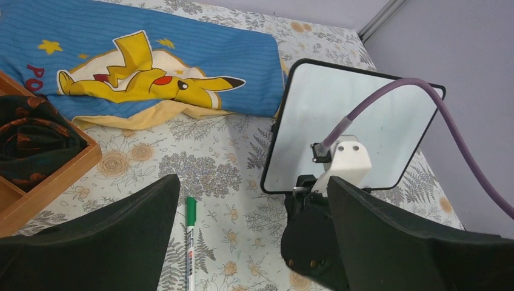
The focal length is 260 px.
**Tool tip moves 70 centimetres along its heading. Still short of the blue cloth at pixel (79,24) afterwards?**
No

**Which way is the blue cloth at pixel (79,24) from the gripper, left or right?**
The blue cloth at pixel (79,24)? left.

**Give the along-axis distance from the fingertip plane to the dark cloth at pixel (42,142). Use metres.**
About 0.111 metres, forward only.

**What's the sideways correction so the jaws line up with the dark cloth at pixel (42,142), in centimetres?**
Approximately 24.4 centimetres left.

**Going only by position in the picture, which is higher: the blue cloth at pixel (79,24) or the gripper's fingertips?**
The blue cloth at pixel (79,24) is higher in the picture.

